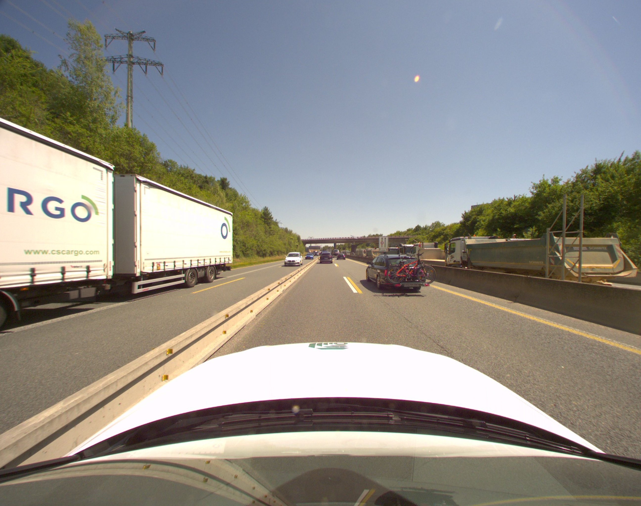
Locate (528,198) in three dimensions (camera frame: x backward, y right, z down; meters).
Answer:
(-39.83, 33.86, -8.78)

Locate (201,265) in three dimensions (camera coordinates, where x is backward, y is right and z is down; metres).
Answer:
(-11.56, -5.95, 0.67)

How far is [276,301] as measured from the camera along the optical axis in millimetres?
7570

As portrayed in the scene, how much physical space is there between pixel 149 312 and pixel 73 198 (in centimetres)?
317

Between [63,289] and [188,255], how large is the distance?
490 centimetres

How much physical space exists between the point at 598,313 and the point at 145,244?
12.9 metres

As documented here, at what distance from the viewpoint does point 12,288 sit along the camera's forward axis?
4.67 m

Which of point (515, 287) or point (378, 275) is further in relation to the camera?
point (378, 275)

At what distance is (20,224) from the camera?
185 inches

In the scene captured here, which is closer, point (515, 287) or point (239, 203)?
point (515, 287)

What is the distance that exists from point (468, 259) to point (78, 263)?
59.1ft

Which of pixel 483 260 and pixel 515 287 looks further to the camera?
pixel 483 260

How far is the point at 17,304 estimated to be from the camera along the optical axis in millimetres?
4733

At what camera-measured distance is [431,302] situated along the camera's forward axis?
23.2ft

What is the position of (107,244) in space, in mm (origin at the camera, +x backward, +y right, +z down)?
(-6534, -5930, -194)

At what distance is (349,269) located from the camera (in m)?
21.1

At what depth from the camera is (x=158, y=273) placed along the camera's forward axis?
876 cm

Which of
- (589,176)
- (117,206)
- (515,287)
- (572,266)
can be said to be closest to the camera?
(117,206)

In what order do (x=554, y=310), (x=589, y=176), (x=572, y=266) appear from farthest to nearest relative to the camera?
(x=589, y=176), (x=572, y=266), (x=554, y=310)

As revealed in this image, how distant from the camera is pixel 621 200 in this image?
90.7 feet

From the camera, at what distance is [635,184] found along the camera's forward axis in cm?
2839

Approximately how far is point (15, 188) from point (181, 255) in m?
5.45

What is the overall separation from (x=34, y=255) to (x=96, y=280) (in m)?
2.24
